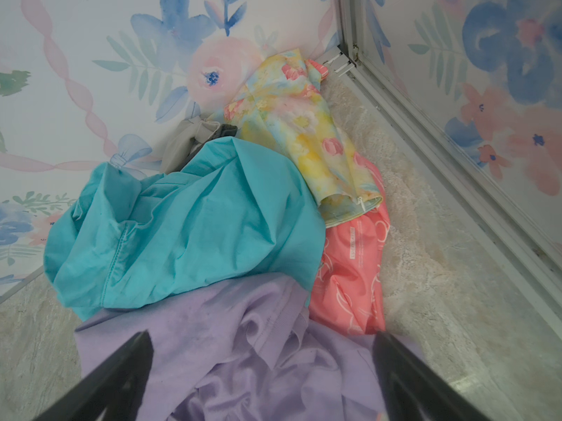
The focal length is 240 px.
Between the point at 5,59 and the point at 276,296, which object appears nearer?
the point at 276,296

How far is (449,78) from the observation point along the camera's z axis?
32.4 cm

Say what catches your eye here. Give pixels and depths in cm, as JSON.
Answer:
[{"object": "lavender shirt", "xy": [235, 346], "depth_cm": 23.8}, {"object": "teal garment", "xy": [190, 227], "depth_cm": 23.4}, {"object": "coral-pink cloth", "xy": [347, 276], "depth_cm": 28.3}, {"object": "pale yellow floral cloth", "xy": [294, 120], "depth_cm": 31.7}]

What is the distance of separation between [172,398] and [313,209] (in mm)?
246

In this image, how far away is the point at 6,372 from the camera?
509 mm

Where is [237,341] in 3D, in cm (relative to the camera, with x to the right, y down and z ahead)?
(-4.5, 12.6, 23.9)

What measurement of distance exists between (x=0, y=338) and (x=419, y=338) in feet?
3.101

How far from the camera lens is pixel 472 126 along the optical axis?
1.087 ft

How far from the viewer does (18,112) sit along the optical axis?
0.333 meters

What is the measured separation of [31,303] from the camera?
0.548m

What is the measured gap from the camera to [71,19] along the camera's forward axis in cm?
28.6

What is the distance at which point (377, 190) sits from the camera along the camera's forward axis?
0.280 m

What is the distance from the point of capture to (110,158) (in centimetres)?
45.6

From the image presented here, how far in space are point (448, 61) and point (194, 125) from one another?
360mm

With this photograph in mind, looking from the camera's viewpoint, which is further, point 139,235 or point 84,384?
point 139,235

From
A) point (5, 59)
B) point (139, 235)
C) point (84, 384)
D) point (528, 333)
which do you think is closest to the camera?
point (84, 384)

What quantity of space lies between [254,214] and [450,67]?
0.983ft

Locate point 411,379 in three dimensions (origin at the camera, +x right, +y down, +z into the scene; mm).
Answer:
(39, 48, 74)
